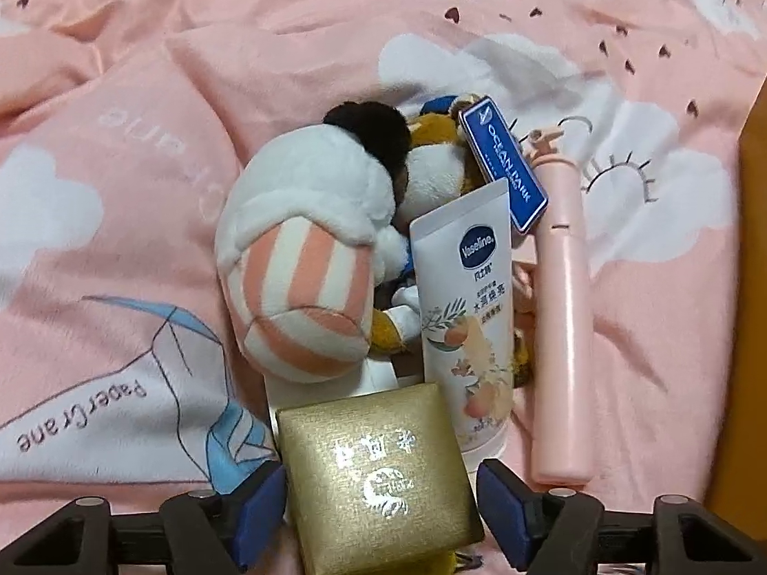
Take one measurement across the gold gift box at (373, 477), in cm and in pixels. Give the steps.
Actual size ≈ 5.5 cm
Opposite edges: (352, 397), (398, 570)
Apparent size = √((398 − 352)² + (570 − 397)²) = 179 px
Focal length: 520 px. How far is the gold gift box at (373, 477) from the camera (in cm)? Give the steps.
Distance from the camera = focal length × actual size / apparent size = 520 × 5.5 / 179 = 16.0 cm
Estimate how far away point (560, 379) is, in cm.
21.5
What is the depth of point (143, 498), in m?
0.136
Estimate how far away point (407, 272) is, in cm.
22.1
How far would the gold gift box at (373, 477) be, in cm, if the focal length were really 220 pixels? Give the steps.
Distance from the camera = focal length × actual size / apparent size = 220 × 5.5 / 179 = 6.8 cm
